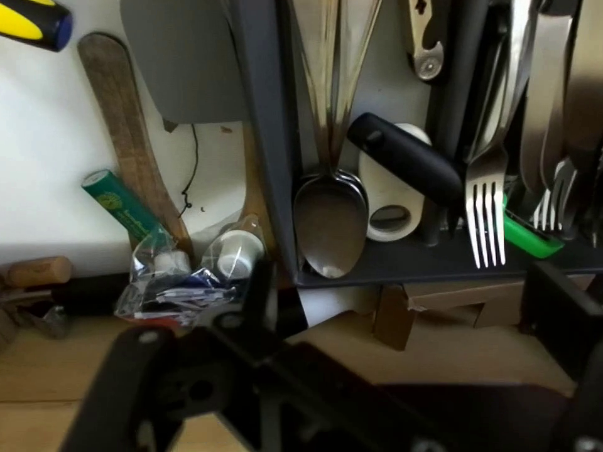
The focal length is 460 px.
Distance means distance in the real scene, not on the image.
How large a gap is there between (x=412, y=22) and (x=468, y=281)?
0.645 ft

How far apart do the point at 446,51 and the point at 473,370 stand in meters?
0.262

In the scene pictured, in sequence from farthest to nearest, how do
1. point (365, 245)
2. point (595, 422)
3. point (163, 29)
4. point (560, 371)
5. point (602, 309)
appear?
point (560, 371), point (365, 245), point (163, 29), point (602, 309), point (595, 422)

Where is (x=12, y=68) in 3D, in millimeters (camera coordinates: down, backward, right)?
(-93, -277, -171)

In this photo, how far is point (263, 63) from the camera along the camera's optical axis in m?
0.233

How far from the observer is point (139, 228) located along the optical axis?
1.141ft

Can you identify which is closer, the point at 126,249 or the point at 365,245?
the point at 365,245

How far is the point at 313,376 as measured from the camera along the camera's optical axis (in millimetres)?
88

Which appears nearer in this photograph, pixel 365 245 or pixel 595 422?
pixel 595 422

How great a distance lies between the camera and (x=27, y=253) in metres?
0.395

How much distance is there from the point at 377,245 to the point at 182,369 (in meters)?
0.265

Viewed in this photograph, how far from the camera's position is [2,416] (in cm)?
21.3

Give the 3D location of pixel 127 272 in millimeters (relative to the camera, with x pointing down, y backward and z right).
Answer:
(41, -412, -154)

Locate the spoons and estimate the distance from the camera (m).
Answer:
[330, 216], 0.320 m

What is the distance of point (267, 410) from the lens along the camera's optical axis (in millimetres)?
96

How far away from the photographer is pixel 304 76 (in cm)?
27.1

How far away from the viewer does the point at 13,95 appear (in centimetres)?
29.0

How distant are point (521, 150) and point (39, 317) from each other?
15.81 inches
